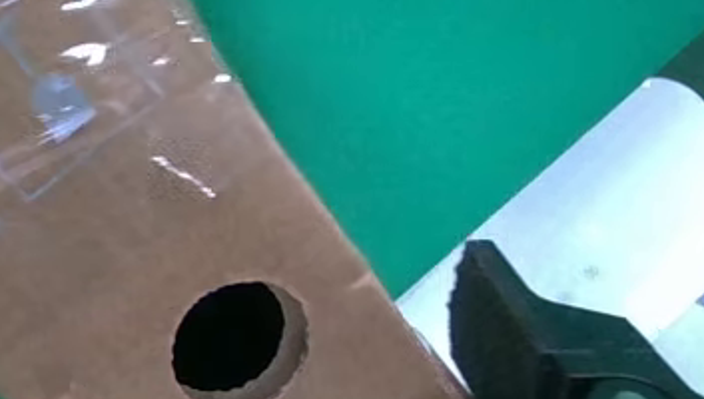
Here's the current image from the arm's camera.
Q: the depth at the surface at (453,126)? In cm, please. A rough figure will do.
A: Roughly 42 cm.
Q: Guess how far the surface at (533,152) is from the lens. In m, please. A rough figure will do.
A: Roughly 0.44 m.
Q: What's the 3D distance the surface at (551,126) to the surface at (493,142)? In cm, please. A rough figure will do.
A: Roughly 3 cm.
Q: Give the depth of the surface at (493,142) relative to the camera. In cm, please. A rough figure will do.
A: Roughly 43 cm.
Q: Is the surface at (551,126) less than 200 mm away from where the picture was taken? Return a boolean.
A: False
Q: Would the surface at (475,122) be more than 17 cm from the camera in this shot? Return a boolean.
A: True
